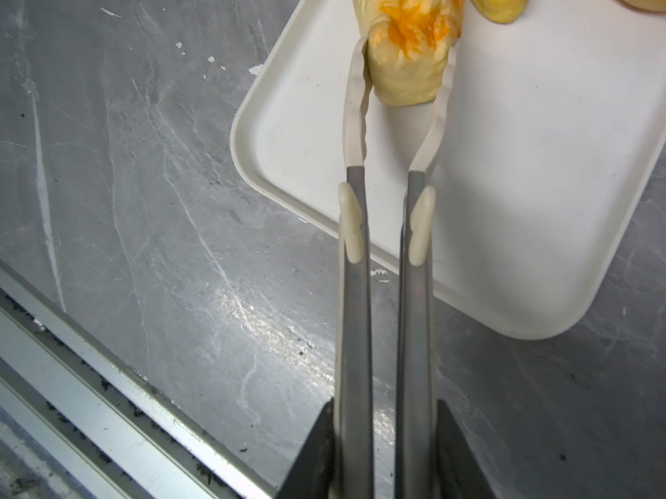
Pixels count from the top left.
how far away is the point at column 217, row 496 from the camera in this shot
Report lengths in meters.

0.189

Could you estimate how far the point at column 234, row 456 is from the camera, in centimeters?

19.0

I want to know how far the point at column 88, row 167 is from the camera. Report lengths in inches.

9.3

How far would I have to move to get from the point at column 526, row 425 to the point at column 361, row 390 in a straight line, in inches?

5.3

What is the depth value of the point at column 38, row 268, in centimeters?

23.7

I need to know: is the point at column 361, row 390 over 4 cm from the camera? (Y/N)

Y

